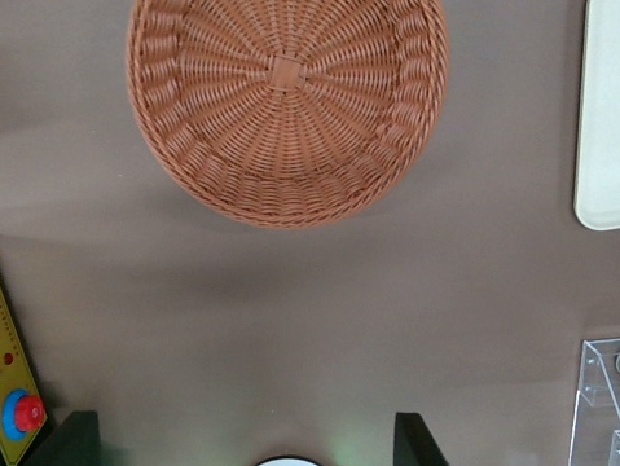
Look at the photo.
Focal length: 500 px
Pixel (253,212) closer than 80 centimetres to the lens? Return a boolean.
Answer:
true
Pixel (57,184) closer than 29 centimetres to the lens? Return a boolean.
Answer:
false
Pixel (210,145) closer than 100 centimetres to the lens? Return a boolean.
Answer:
true
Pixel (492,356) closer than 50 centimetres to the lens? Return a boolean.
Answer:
false
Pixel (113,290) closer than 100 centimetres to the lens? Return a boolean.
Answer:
true
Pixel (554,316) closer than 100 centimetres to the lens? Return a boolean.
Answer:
true
